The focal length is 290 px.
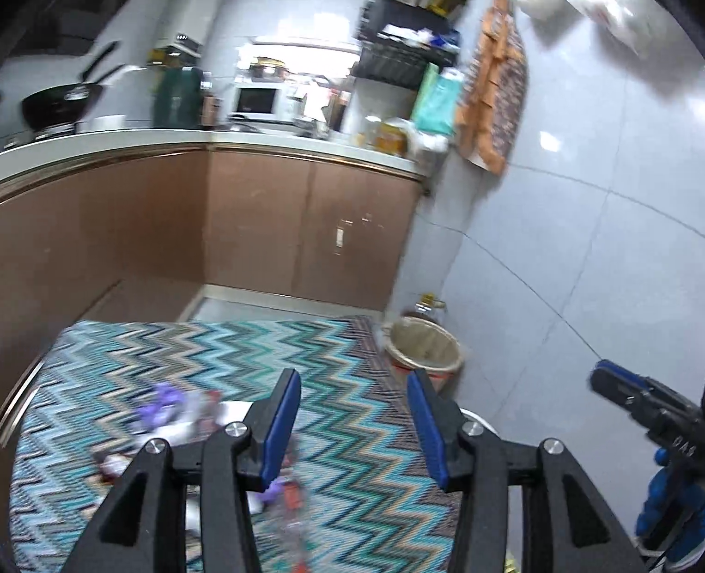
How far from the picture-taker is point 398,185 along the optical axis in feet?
3.59

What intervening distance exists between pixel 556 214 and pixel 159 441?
75.2cm

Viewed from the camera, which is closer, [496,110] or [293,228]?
[496,110]

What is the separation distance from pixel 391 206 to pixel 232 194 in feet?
2.18

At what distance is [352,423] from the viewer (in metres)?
0.34

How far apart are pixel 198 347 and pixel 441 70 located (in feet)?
3.94

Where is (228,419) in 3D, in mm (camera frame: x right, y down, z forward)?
(-146, 154, 283)

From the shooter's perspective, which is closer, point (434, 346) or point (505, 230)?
point (505, 230)

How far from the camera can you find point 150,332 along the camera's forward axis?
37.9 centimetres

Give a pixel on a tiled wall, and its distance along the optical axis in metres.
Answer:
(590, 244), 0.425 metres

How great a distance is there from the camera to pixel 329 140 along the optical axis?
143.5 cm

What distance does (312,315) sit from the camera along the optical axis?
53.33 inches

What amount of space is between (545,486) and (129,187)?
2.756ft

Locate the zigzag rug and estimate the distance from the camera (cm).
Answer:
[349, 358], 45.1 cm

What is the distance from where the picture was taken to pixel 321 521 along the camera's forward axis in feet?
0.69

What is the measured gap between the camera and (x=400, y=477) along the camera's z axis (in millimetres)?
275

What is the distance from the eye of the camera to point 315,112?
4.522 feet

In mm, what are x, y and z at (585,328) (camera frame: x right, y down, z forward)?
(460, 76, 415)

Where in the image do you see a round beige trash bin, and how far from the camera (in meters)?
(423,349), 1.001 meters

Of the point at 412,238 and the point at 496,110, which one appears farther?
the point at 412,238
